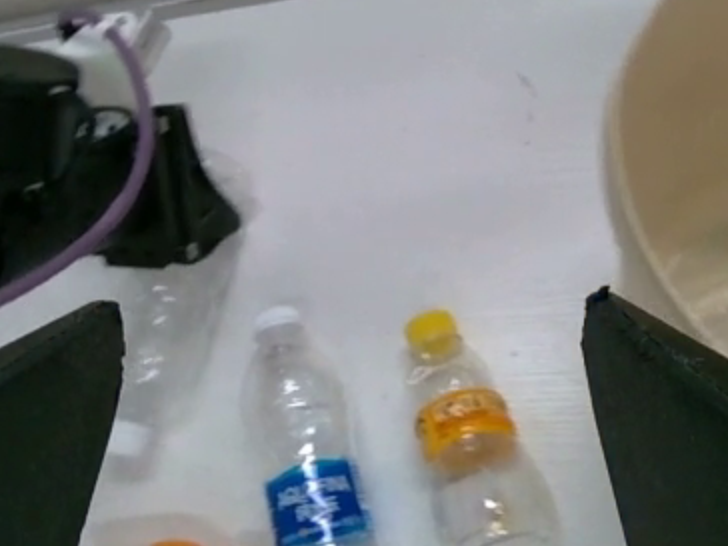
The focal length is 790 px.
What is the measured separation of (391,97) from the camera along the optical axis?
59.9 cm

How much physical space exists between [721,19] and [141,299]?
0.43m

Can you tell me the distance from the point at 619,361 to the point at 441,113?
47.6cm

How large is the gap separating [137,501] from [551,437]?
271mm

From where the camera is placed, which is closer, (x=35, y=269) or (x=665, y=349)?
(x=665, y=349)

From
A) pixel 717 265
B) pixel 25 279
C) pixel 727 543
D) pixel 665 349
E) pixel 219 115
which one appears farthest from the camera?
pixel 219 115

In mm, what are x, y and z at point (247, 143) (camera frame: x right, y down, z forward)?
(-92, -103, 618)

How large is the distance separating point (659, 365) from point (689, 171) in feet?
1.10

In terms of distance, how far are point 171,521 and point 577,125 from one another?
0.38 m

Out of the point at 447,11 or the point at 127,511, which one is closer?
the point at 127,511

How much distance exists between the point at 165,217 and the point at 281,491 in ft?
0.57

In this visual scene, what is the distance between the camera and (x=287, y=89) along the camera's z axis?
62.7cm

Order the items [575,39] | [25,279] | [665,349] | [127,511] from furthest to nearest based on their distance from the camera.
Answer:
[575,39] > [127,511] > [25,279] > [665,349]

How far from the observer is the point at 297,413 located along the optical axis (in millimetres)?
473

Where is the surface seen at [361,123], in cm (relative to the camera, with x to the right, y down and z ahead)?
(-0.2, -11.5, 59.8)

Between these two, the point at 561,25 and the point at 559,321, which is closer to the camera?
the point at 559,321

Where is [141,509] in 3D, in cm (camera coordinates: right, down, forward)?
(-14.5, 15.3, 52.9)

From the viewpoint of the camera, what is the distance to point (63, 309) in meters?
0.60

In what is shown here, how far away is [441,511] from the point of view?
0.45m

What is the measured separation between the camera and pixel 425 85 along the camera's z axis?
595mm

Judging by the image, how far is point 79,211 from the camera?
41.8 cm

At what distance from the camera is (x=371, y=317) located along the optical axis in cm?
53.6

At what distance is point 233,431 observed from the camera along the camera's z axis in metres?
0.53
